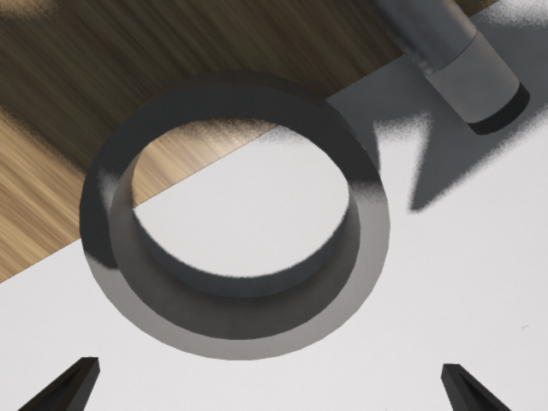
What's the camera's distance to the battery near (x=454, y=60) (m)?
0.129 metres.
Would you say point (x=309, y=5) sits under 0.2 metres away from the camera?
Yep.
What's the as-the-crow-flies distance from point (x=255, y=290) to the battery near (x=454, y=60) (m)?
0.104 metres.
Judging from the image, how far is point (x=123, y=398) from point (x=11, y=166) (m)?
0.107 metres.
